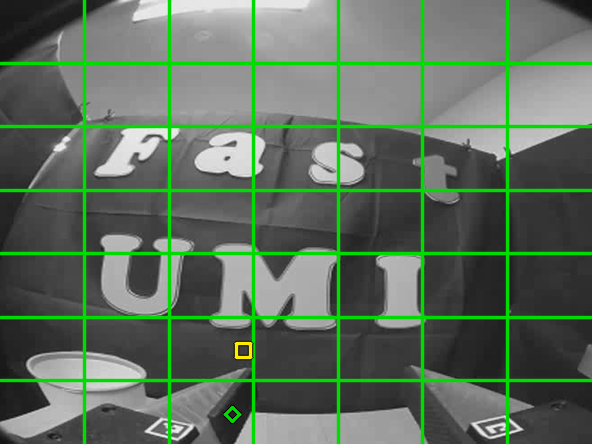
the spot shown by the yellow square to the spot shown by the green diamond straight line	21.1 inches.
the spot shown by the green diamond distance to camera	3.5 inches.
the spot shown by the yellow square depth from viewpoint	22.2 inches.
